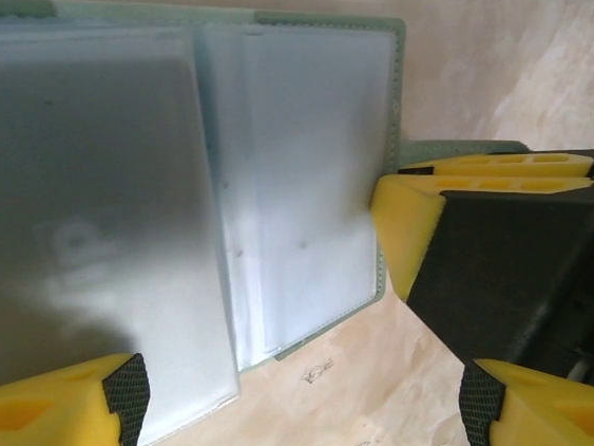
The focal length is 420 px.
Query: Looking at this photo, what's the depth of the spot at x=262, y=50?
[A] 50 millimeters
[B] 104 millimeters
Result: B
Query: Which is closer to where the photo was taken from, the spot at x=448, y=99 or the spot at x=31, y=322?
[A] the spot at x=31, y=322
[B] the spot at x=448, y=99
Result: A
Query: What's the range from the camera to the spot at x=272, y=285?
[A] 182 millimeters
[B] 128 millimeters
Result: B
Query: Estimate the camera's range to the spot at x=16, y=0.
[A] 74 millimeters
[B] 38 millimeters
Result: A
Query: What's the camera's distance to the spot at x=78, y=234?
[A] 40 millimeters
[B] 8 millimeters
[C] 87 millimeters
[D] 18 millimeters
Result: C
